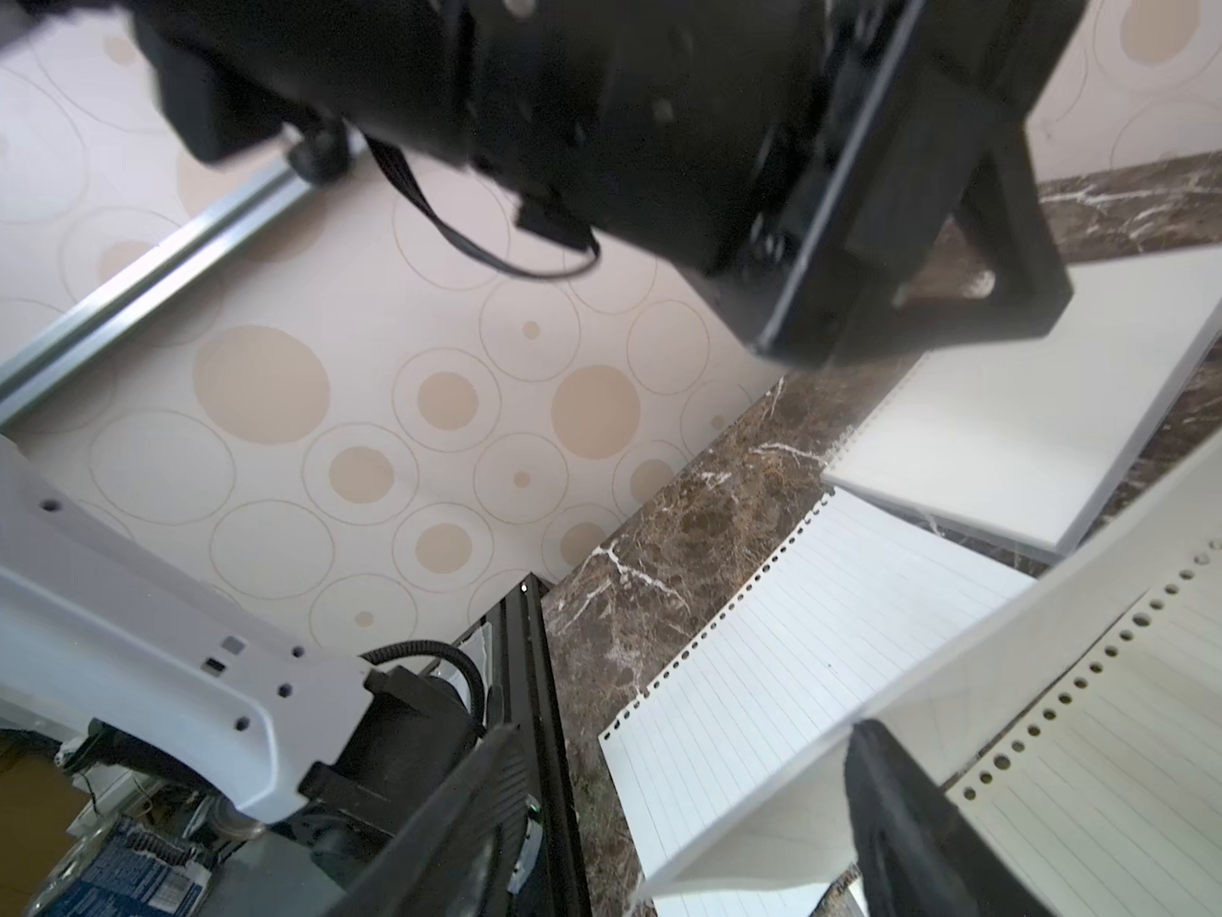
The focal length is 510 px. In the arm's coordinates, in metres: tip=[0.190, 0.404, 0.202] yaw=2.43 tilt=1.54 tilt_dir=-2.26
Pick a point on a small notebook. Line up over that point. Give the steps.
Small notebook: pixel (864, 590)
Spot straight below the gripper: below the picture
Error right in the picture ≈ 0.018 m
Error up in the picture ≈ 0.191 m
Picture right, in the arm's axes = (cos(yaw), sin(yaw)) = (cos(2.43), sin(2.43)) = (-0.757, 0.653)
Picture up, in the arm's axes = (-sin(yaw), cos(yaw)) = (-0.653, -0.757)
Move = error right × picture right + error up × picture up = 0.018 × (-0.757, 0.653) + 0.191 × (-0.653, -0.757) = (-0.138, -0.133) m
New position = tip + move = (0.190, 0.404) + (-0.138, -0.133) = (0.052, 0.271) m
Distance to move = √((-0.138)² + (-0.133)²) = 0.192 m
Lined up to begin with (within 0.02 m)? 0.192 ≥ 0.02, so no
